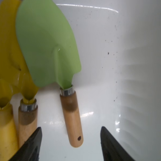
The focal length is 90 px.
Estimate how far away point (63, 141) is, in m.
0.149
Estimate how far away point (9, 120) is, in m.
0.104
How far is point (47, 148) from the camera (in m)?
0.146
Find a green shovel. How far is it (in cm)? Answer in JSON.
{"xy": [47, 49], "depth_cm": 10.0}
